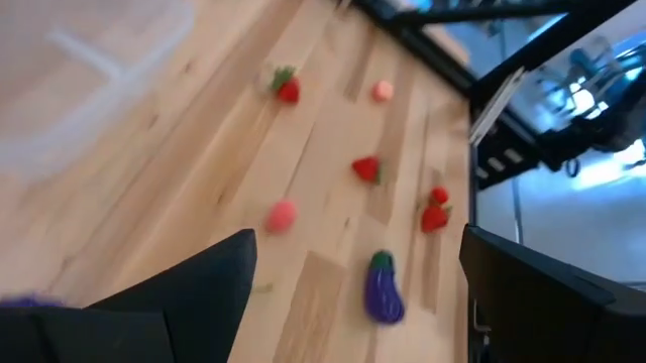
Straight-line range from the fingertips to the red strawberry at (366, 166): 0.287 m.
Straight-line range from the fingertips to the small strawberry at (286, 87): 0.295 m.
